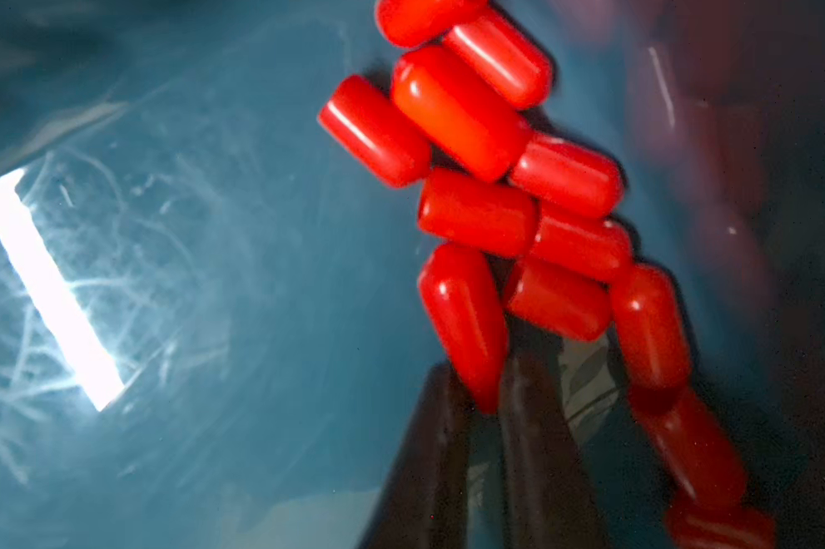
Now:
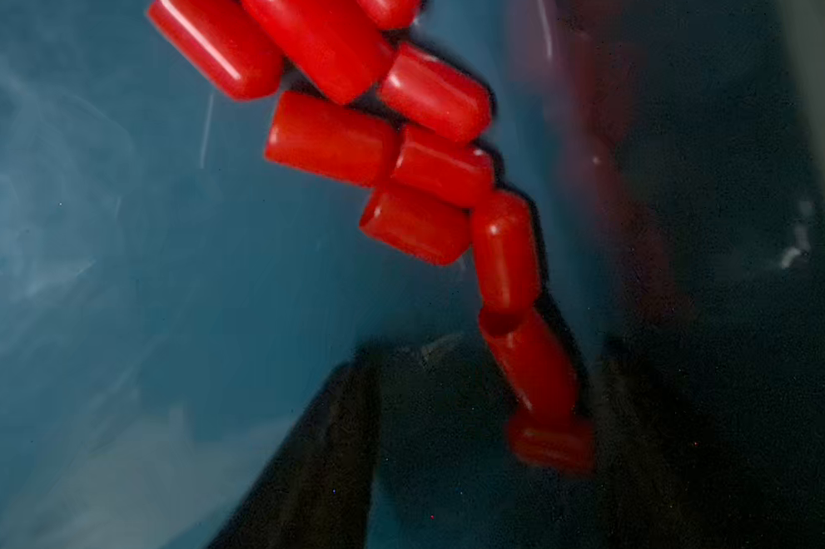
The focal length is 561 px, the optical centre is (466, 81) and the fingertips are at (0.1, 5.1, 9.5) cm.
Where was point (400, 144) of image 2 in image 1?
[538, 221]
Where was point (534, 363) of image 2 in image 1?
[693, 445]
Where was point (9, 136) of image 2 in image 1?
[205, 238]
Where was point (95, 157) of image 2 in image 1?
[271, 251]
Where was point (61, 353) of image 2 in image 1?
[247, 431]
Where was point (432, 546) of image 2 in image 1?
out of view
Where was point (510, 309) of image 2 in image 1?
[662, 386]
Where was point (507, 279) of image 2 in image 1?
[655, 356]
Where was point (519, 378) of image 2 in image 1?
[678, 462]
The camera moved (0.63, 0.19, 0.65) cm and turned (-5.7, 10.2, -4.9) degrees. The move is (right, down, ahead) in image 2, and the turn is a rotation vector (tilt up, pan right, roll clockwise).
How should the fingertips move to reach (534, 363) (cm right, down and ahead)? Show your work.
In image 1: (693, 445)
Lens distortion: small, but non-square pixels can throw off triangulation
Depth by eye ≈ 10.6 cm
Right of the camera ≈ 1.3 cm
Down from the camera ≈ 5.0 cm
Offset = (right, down, depth) - fingertips = (1.3, 5.0, 10.6) - (0.1, 5.1, 9.5) = (1.2, -0.1, 1.1) cm
Between the fingers? maybe
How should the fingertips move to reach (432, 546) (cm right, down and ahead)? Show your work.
In image 1: out of view, so can't triangulate
Depth by eye ≈ 11.4 cm
Right of the camera ≈ -0.7 cm
Down from the camera ≈ 8.8 cm
Offset = (right, down, depth) - fingertips = (-0.7, 8.8, 11.4) - (0.1, 5.1, 9.5) = (-0.8, 3.7, 1.9) cm
Between the fingers? no
